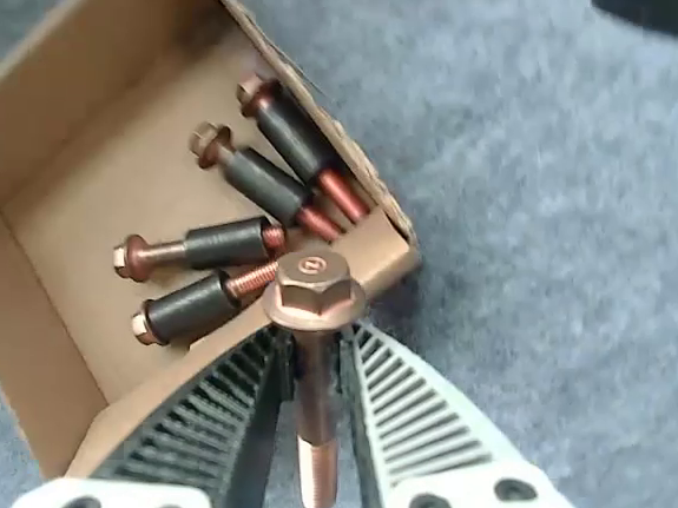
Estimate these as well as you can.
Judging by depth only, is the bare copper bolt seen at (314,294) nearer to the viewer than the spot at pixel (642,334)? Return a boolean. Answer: true
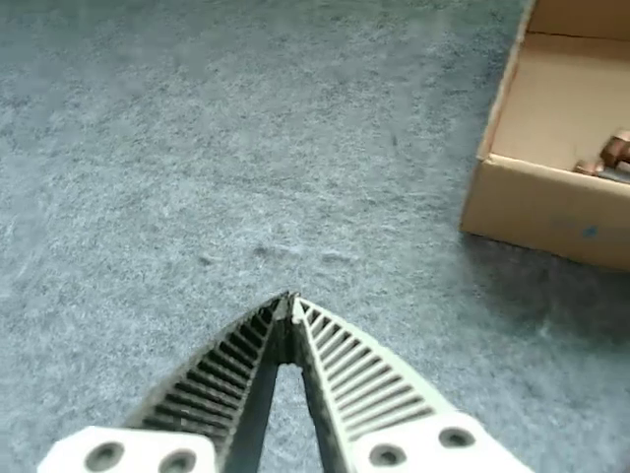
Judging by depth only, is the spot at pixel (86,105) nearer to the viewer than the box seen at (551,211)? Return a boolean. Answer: false
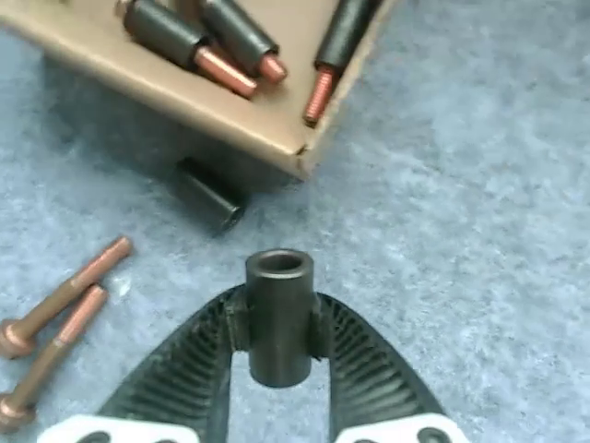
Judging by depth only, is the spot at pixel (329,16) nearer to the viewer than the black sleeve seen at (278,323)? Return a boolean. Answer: false
